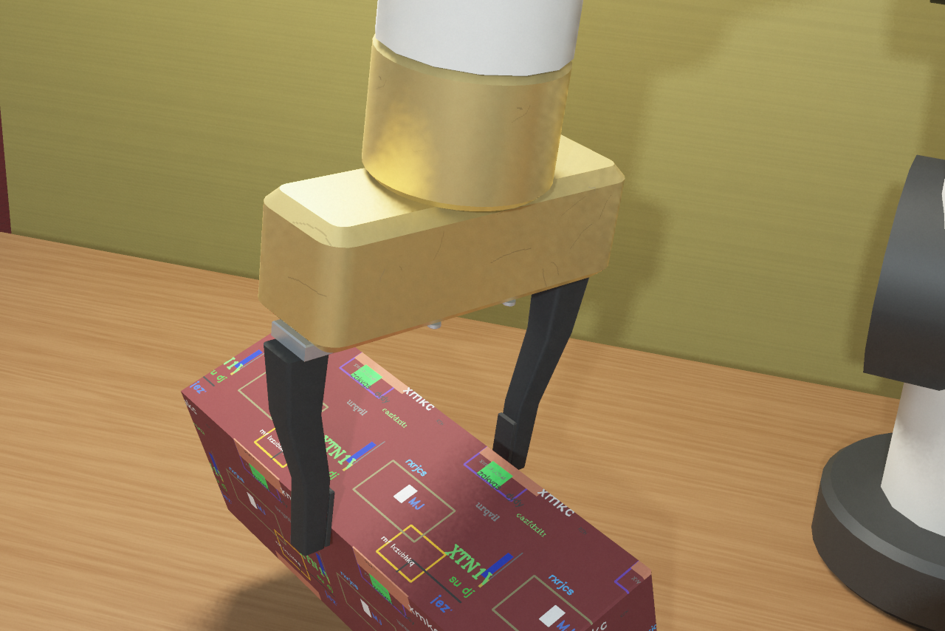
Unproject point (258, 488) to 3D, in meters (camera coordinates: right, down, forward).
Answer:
(-0.085, 0.068, 0.543)

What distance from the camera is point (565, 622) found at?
1.465 feet

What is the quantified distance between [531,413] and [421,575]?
97 mm

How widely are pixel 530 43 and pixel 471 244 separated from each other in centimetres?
7.1

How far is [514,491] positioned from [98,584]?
0.23m

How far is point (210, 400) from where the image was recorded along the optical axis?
55.0cm

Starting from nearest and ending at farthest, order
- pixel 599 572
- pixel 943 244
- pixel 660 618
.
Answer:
1. pixel 599 572
2. pixel 943 244
3. pixel 660 618

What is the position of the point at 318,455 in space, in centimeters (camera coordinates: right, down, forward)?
(-5.2, 4.8, 46.8)

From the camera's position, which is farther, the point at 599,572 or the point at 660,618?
the point at 660,618

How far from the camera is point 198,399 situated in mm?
551

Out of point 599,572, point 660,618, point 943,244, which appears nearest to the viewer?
point 599,572

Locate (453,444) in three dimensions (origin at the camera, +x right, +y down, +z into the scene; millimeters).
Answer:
(-7, 48, 513)

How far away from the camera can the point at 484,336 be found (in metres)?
0.86

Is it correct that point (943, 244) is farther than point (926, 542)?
No

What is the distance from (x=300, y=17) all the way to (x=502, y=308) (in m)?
0.27

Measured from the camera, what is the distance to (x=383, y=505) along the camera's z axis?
49.5cm

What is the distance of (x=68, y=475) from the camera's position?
2.268ft

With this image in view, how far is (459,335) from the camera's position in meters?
0.86

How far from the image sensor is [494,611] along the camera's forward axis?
17.86 inches

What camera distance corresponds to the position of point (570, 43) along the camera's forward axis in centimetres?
42.7

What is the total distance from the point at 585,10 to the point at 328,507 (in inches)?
21.83

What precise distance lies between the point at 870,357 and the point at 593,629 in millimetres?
225
